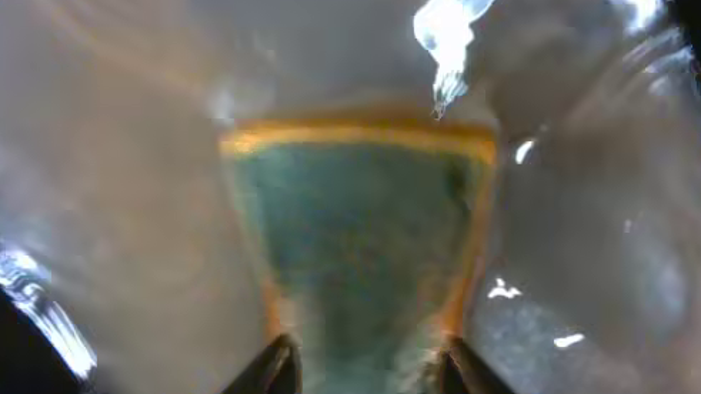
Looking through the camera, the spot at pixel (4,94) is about 12 cm away.
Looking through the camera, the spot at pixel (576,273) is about 11 cm away.
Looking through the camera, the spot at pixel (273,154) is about 11 cm away.
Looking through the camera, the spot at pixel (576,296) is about 11 cm away.
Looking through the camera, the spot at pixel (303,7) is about 11 cm away.
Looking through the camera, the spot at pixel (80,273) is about 13 cm away.
